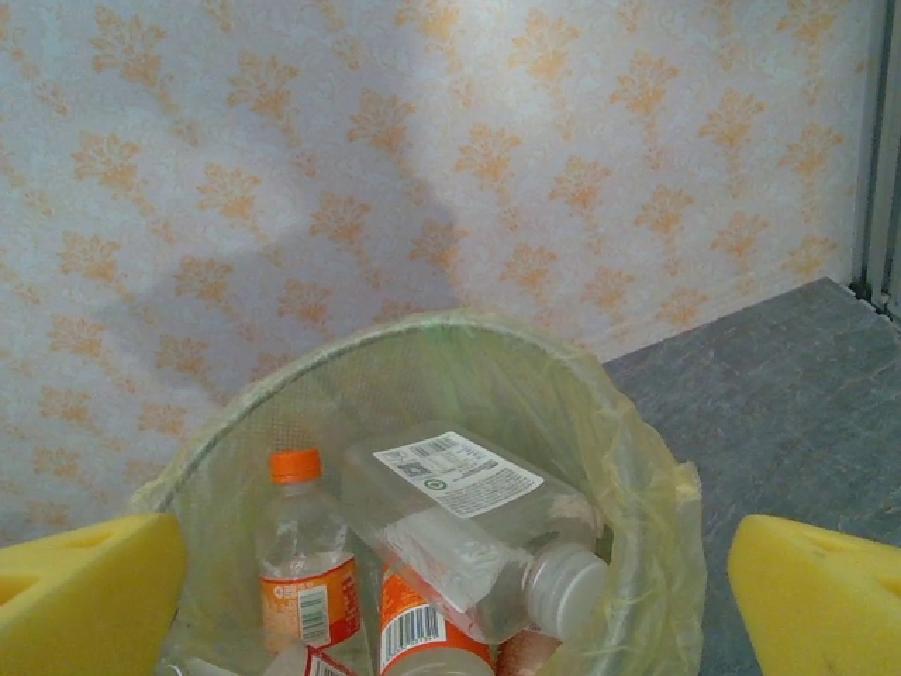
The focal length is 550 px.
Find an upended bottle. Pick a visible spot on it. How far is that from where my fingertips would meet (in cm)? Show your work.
Where the fingertips would meet: at (458, 540), depth ≈ 9.3 cm
Upended bottle: at (307, 566), depth ≈ 32.2 cm
Forward = object depth − fingertip depth = 32.2 − 9.3 = 22.9 cm
Right of the fingertips ≈ -8.8 cm
Down from the fingertips ≈ 10.2 cm
Distance = √(forward² + right² + down²) = √(22.9² + (-8.8)² + 10.2²) = 26.6 cm
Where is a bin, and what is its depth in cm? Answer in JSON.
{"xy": [530, 393], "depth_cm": 31.3}
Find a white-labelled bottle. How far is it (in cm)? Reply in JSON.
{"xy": [420, 644], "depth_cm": 25.9}
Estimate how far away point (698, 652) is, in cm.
17.3
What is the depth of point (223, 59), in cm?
40.9
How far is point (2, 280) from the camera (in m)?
0.485
